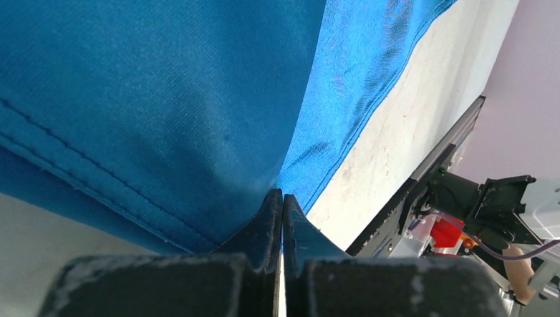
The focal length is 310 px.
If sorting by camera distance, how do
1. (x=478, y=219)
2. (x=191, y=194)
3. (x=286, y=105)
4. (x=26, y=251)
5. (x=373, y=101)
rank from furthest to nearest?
1. (x=478, y=219)
2. (x=373, y=101)
3. (x=286, y=105)
4. (x=191, y=194)
5. (x=26, y=251)

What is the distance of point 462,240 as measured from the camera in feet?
3.116

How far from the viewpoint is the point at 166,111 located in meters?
0.083

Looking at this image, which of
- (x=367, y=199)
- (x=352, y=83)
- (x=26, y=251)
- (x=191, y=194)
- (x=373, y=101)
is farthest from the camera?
(x=367, y=199)

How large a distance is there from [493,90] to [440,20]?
20.14 inches

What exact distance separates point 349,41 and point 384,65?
4.6 cm

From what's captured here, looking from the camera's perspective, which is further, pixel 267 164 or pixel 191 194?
pixel 267 164

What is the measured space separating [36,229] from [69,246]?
0.010 metres

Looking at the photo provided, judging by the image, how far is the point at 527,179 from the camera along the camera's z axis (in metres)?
0.389

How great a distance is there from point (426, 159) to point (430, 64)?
0.222 meters

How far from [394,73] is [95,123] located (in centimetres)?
17.4

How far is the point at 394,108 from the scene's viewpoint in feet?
0.784

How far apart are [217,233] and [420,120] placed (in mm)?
269

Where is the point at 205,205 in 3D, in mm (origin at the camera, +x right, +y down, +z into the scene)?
(-26, 16, 107)

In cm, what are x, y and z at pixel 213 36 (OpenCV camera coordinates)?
(-1.8, -3.4, 8.6)

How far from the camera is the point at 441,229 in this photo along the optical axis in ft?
2.975

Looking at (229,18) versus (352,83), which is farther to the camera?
(352,83)

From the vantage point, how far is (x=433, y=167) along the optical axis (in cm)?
46.2

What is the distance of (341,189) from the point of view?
21.8 cm

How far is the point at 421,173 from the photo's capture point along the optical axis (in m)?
0.437

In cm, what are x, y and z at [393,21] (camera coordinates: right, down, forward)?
(6.2, -7.5, 16.7)

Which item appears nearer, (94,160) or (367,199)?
(94,160)

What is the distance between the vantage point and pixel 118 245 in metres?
0.095
